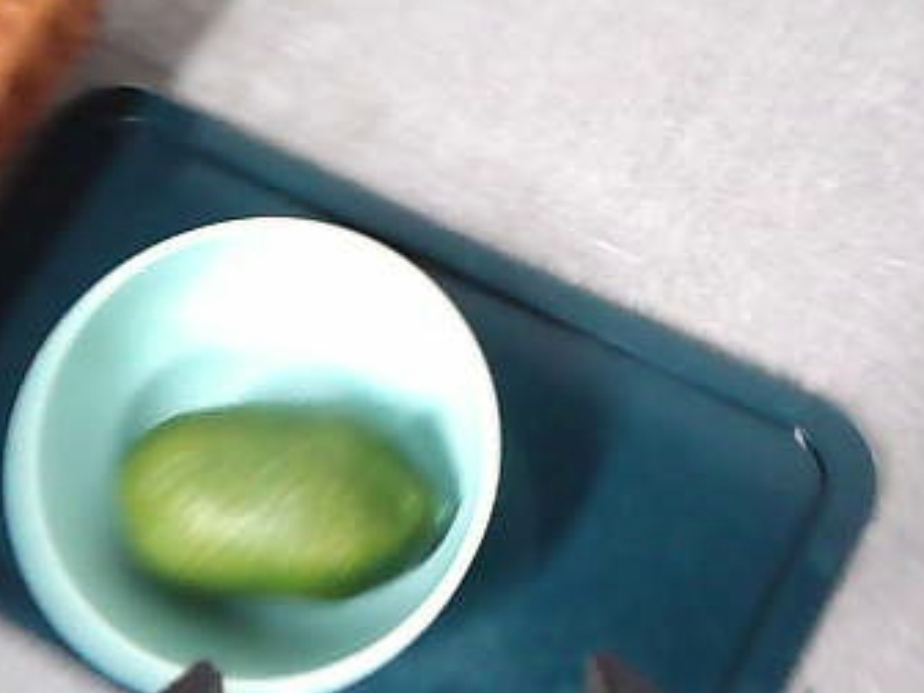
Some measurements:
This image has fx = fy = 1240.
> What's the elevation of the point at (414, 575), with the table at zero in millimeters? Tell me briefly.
Its height is 37 millimetres.
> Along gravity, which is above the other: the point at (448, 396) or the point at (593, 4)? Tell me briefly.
It's the point at (448, 396).
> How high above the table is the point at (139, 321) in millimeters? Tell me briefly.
It's 46 millimetres up.
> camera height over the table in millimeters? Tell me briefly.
It's 346 millimetres up.
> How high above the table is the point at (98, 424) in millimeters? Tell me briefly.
It's 41 millimetres up.
